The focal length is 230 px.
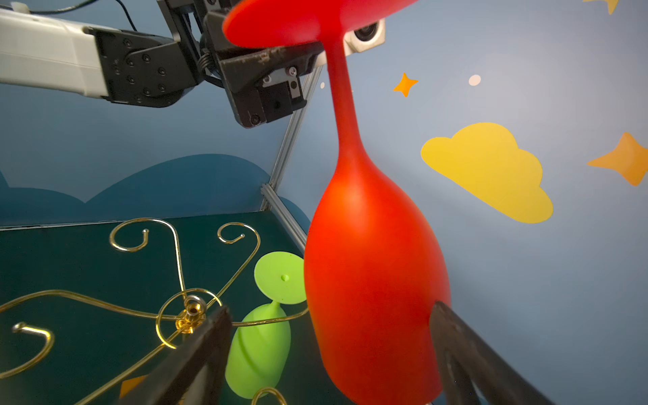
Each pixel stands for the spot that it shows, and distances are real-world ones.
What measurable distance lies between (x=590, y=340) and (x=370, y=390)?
19.82 inches

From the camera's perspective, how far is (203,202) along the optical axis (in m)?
0.840

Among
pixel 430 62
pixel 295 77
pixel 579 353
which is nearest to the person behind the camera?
pixel 295 77

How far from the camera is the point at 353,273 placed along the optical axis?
8.8 centimetres

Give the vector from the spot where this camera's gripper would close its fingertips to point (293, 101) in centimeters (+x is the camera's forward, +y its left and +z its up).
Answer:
(10.4, 2.8, 11.9)

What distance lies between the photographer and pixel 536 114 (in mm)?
406

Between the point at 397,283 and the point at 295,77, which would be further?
the point at 295,77

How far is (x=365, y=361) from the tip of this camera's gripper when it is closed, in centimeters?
2.6

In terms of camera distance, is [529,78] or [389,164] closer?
[529,78]

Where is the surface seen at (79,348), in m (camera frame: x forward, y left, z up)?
(0.403, 0.437, -0.270)

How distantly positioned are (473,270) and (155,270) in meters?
0.745

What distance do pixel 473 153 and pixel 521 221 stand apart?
0.482 feet

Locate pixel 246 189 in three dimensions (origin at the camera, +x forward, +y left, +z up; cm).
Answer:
(92.2, 32.7, -1.3)

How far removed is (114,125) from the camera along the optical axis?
22.86 inches

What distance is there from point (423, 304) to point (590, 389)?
541 mm

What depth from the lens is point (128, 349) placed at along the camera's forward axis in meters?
0.428

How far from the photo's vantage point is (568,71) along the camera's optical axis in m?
0.377

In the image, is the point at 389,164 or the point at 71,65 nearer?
the point at 71,65

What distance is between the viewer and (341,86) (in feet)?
0.277

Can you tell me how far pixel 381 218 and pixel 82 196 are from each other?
868mm

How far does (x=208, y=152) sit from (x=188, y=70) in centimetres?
61.1

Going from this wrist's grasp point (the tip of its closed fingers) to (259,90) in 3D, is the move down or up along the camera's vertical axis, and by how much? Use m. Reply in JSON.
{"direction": "up", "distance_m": 0.119}

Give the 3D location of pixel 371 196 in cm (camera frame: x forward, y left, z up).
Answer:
(8.8, -1.7, -0.4)

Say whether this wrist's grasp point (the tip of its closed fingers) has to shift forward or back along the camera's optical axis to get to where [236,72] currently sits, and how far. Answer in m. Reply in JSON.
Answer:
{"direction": "forward", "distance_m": 0.063}

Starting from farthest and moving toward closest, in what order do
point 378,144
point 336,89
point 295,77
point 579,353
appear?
point 378,144, point 579,353, point 295,77, point 336,89

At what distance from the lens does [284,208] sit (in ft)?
2.940

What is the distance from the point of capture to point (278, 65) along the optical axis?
6.11 inches
